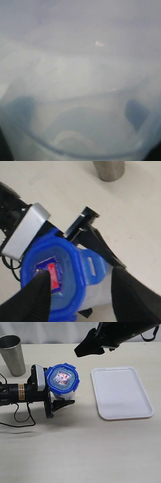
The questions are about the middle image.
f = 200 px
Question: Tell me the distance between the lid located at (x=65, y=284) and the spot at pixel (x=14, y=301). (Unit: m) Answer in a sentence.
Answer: The direct distance between the lid located at (x=65, y=284) and the spot at pixel (x=14, y=301) works out to 0.118 meters.

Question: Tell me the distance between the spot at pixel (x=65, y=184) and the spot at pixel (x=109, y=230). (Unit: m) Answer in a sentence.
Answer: The direct distance between the spot at pixel (x=65, y=184) and the spot at pixel (x=109, y=230) works out to 0.172 meters.

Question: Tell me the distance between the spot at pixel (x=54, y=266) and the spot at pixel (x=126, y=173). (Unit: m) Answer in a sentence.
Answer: The direct distance between the spot at pixel (x=54, y=266) and the spot at pixel (x=126, y=173) works out to 0.326 meters.

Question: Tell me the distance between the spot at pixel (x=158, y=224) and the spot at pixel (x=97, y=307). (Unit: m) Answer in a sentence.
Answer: The direct distance between the spot at pixel (x=158, y=224) and the spot at pixel (x=97, y=307) works out to 0.188 meters.

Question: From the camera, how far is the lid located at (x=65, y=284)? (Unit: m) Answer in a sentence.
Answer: The lid located at (x=65, y=284) has a depth from the camera of 0.195 meters.

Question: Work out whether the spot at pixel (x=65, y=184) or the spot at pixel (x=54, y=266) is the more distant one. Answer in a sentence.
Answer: When the spot at pixel (x=65, y=184) and the spot at pixel (x=54, y=266) are compared by camera distance, the farther is the spot at pixel (x=65, y=184).

